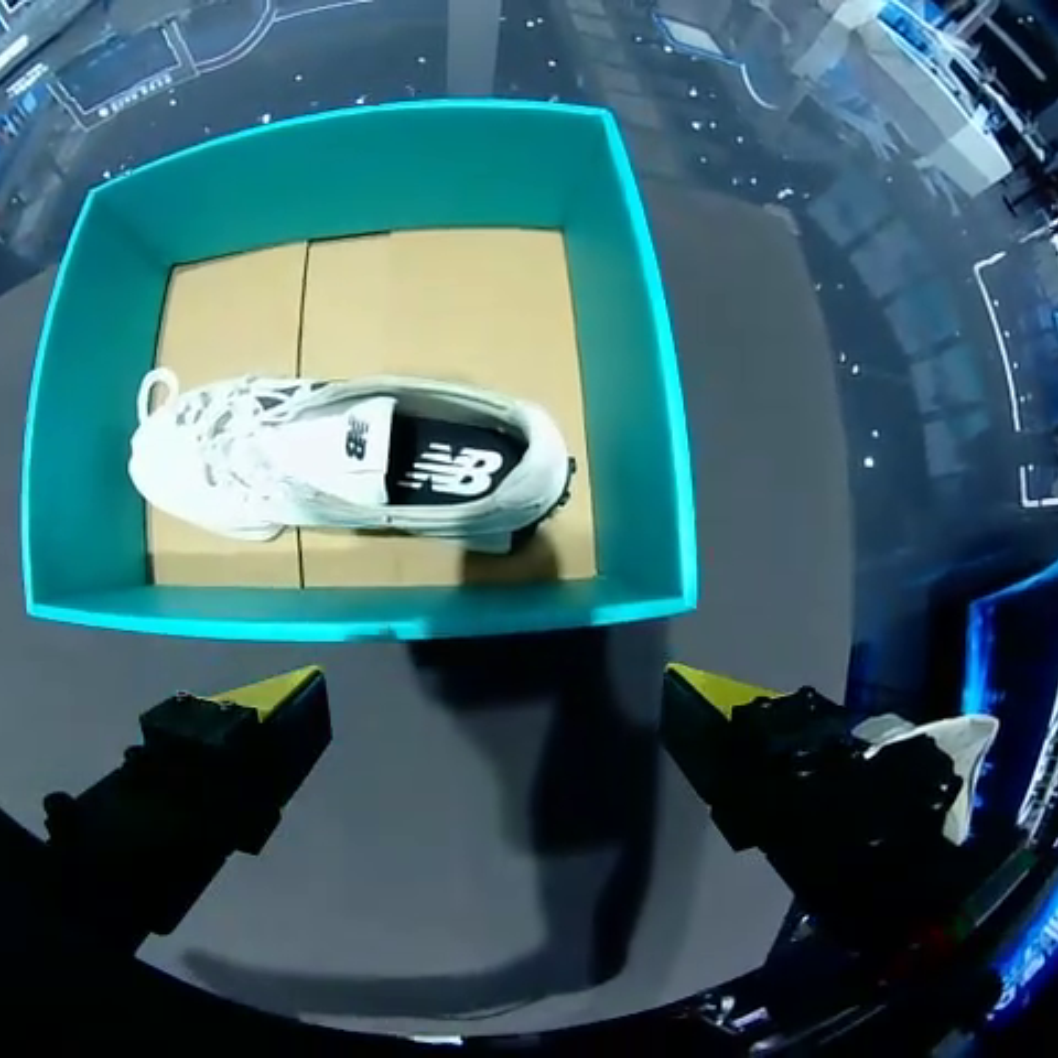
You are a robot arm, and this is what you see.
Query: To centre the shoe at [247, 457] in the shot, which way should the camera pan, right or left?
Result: left
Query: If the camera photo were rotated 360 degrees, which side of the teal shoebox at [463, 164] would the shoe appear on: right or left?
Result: left
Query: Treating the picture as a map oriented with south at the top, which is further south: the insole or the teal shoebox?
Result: the teal shoebox
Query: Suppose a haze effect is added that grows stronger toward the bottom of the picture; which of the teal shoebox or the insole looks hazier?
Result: the insole
